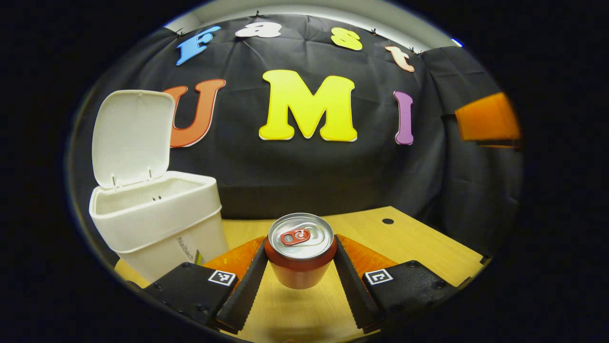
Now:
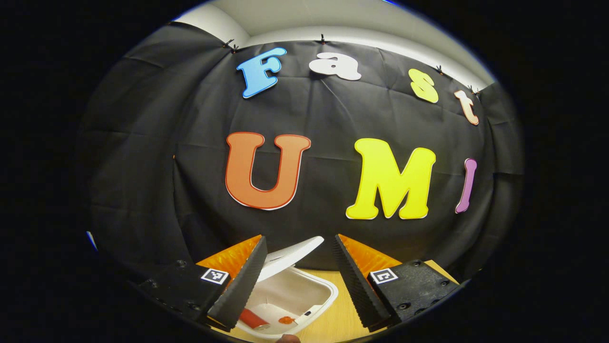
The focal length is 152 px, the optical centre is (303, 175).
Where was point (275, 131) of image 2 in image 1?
[197, 81]
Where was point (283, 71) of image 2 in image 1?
[213, 40]
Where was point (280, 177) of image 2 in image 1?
[197, 114]
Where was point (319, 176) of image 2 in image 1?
[231, 107]
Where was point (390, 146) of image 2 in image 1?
[299, 74]
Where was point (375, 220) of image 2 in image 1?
[293, 140]
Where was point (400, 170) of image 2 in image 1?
[313, 92]
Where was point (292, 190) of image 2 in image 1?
[207, 122]
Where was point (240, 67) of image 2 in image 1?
[179, 46]
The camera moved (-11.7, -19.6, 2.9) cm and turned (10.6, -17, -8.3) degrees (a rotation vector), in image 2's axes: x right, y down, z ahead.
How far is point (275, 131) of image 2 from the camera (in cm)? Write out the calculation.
Match in image 1: (197, 81)
Lens distortion: too large to triangulate
Depth ≈ 49.5 cm
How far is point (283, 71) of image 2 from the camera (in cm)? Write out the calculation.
Match in image 1: (213, 40)
Lens distortion: too large to triangulate
Depth ≈ 52.4 cm
